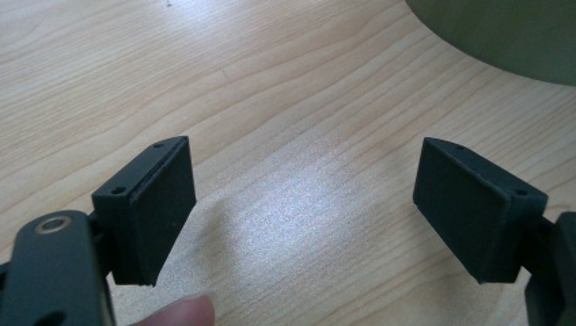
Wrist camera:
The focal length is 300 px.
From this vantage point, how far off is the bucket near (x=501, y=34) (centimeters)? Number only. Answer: 13.5
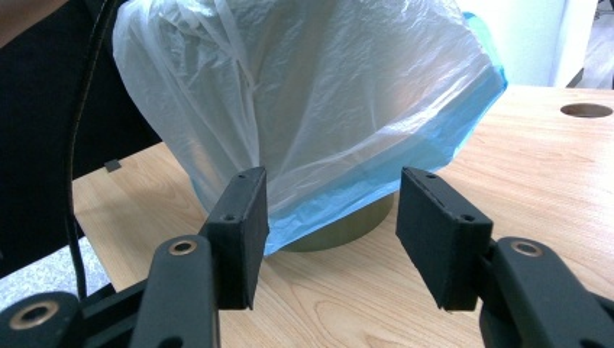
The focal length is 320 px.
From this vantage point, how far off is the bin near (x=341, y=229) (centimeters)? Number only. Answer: 25.8
